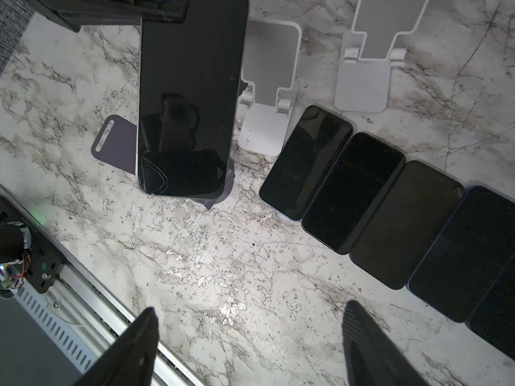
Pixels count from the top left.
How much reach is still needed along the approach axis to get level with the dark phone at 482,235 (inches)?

6.1in.

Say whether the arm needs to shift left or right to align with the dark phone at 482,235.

Right.

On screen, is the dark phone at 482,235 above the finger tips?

Yes.

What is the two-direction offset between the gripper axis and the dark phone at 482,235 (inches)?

Right: 11.5in; down: 3.1in.

